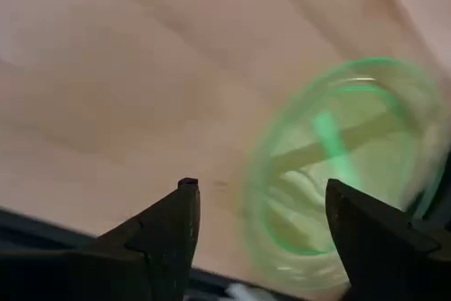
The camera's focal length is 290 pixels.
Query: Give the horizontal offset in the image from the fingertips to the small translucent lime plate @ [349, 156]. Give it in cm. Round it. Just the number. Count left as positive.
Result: -6
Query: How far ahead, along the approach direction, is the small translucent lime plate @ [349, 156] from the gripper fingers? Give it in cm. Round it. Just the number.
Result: 7
